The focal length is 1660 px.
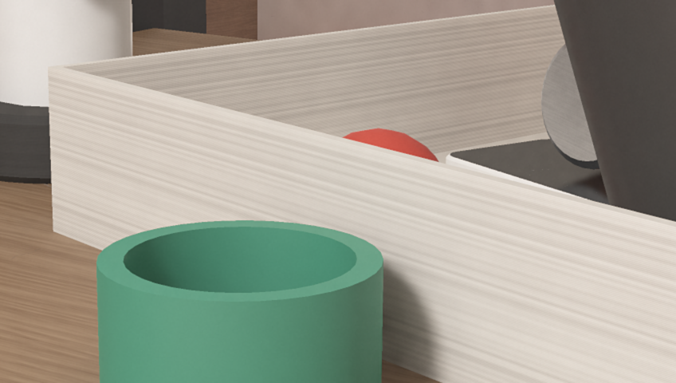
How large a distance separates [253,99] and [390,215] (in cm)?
24.4

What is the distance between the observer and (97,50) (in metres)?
0.85

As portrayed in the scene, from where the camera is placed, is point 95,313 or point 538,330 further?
point 95,313

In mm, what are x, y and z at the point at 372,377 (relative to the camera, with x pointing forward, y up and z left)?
(533, -59, -11)

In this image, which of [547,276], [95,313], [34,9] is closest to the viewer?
[547,276]

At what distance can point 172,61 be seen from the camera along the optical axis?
2.523 feet

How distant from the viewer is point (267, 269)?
58.1 centimetres

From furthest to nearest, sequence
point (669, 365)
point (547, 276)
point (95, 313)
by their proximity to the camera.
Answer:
1. point (95, 313)
2. point (547, 276)
3. point (669, 365)

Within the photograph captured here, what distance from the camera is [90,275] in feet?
2.24

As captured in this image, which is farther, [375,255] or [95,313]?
[95,313]

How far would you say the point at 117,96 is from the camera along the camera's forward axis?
69.2 centimetres

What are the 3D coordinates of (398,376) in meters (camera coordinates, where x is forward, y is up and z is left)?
(0.573, -0.064, -0.021)

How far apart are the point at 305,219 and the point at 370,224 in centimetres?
3.6

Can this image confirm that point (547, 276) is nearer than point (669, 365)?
No

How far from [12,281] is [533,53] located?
37.2 cm

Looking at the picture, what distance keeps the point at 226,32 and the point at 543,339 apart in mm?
3534

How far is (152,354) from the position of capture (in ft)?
1.67

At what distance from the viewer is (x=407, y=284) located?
0.57 m

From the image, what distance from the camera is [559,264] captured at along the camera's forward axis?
517 millimetres

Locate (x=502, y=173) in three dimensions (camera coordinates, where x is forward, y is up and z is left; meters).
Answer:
(0.819, 0.009, -0.081)

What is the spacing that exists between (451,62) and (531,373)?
379 mm

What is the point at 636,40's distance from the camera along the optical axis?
519 mm

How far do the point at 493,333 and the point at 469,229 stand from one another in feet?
0.12
